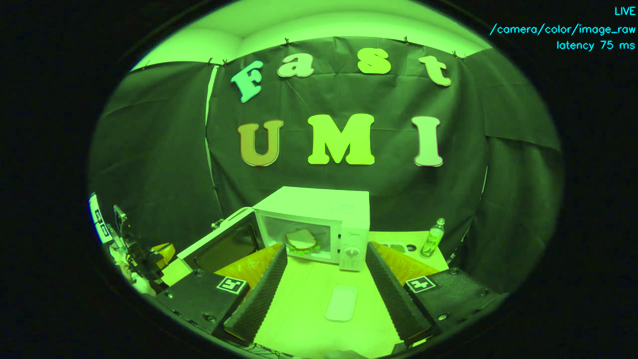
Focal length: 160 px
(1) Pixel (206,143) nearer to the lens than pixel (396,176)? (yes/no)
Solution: No
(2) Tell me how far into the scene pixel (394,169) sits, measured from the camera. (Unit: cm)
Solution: The distance between the lens and pixel (394,169) is 77.0 centimeters.
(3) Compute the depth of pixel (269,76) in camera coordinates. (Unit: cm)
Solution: Along the camera's viewing axis, pixel (269,76) is 76.7 centimeters out.
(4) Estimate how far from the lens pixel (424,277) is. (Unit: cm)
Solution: Seen from the camera, pixel (424,277) lies at a depth of 6.3 centimeters.
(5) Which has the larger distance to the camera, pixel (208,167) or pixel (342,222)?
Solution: Of pixel (208,167) and pixel (342,222), the camera is farther from pixel (208,167).
